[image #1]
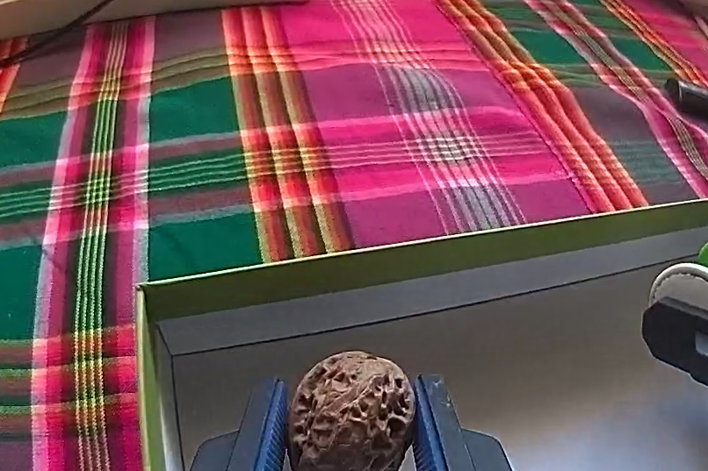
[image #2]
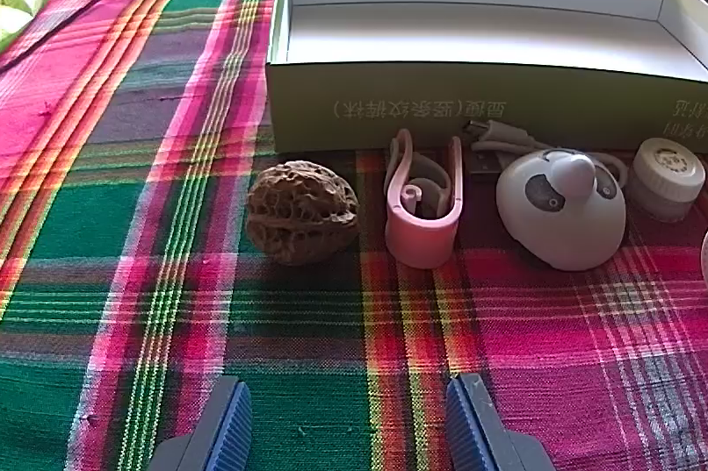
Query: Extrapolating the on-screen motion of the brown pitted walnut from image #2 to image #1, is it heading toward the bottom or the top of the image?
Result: The bottom
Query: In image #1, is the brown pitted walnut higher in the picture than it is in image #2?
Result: No
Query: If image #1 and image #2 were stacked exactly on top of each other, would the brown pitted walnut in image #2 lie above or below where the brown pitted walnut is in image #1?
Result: Above
